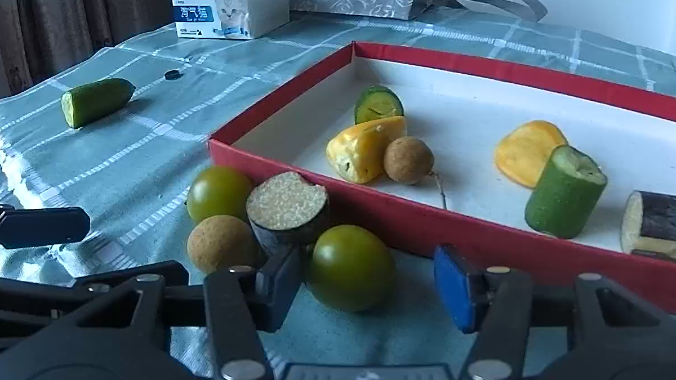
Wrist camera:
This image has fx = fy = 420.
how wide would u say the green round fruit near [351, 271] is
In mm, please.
32 mm.
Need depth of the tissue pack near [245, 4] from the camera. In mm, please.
460 mm.
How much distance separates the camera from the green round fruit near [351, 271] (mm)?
151 mm.
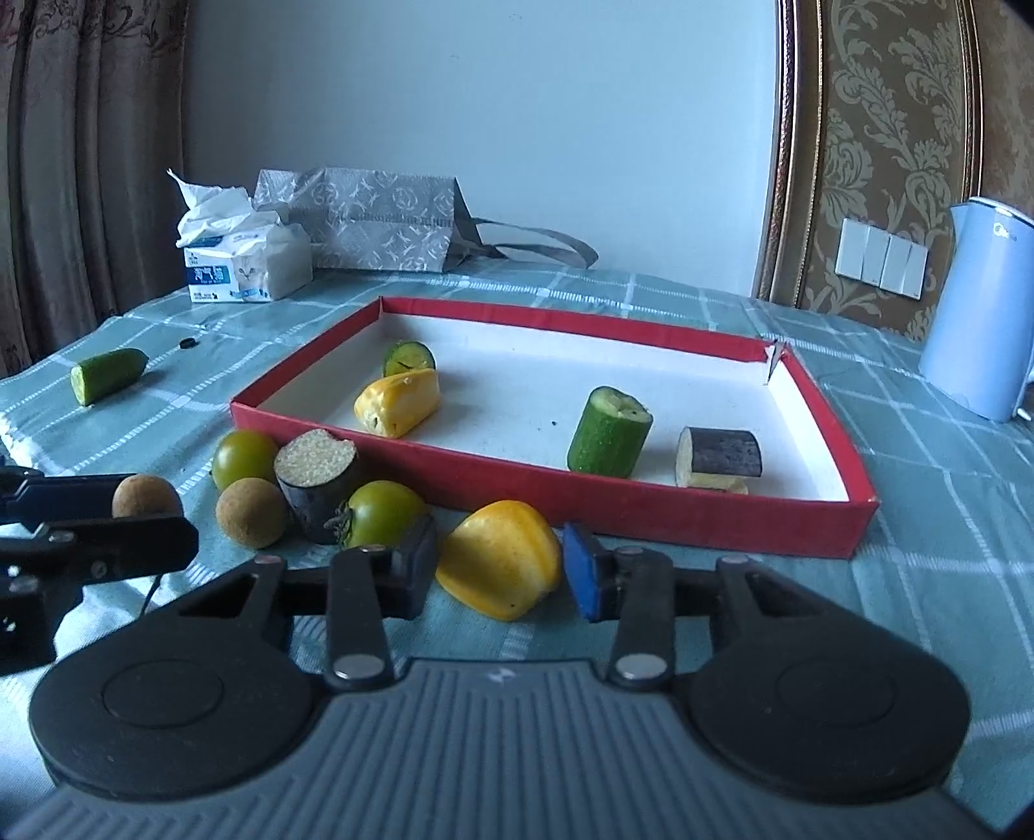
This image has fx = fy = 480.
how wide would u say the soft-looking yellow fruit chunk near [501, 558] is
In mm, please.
42 mm.
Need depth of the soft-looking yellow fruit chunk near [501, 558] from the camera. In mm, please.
160 mm.
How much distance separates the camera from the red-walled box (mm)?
330 mm.
